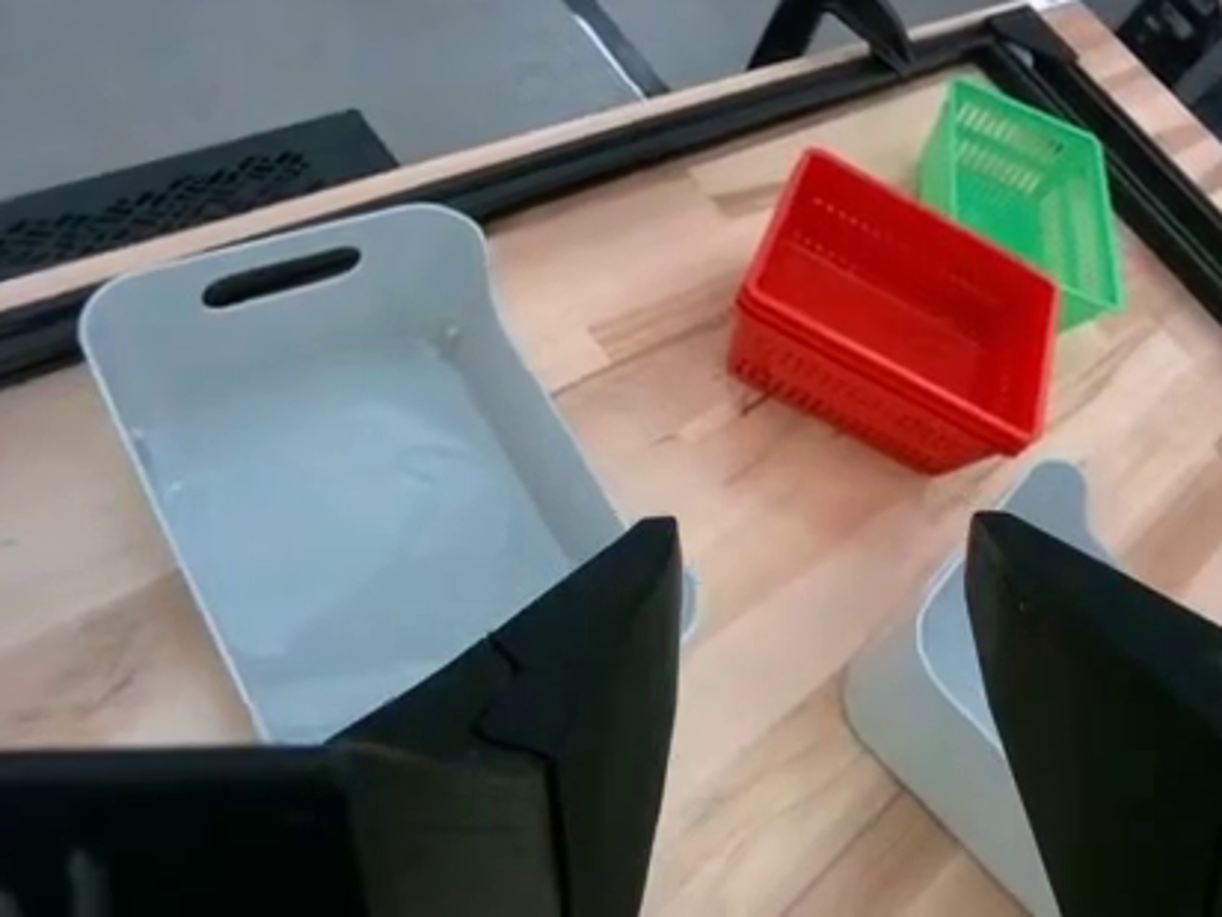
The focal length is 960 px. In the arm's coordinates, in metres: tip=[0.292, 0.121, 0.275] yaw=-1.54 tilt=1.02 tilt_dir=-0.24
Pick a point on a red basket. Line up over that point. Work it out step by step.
Red basket: at (855, 289)
Where the gripper would land: (438, 892)
Offset right in the image ≈ 0.171 m
Offset up in the image ≈ 0.311 m
Image right, in the arm's axes = (cos(yaw), sin(yaw)) = (cos(-1.54), sin(-1.54)) = (0.031, -1.000)
Image up, in the arm's axes = (-sin(yaw), cos(yaw)) = (1.000, 0.031)
Move = offset right * image right + offset up * image up = 0.171 * (0.031, -1.000) + 0.311 * (1.000, 0.031) = (0.316, -0.161) m
New position = tip + move = (0.292, 0.121) + (0.316, -0.161) = (0.608, -0.040) m
Distance to move = sqrt(0.316^2 + (-0.161)^2) = 0.355 m
Lined up already (within 0.02 m)? 0.355 >= 0.02, so no
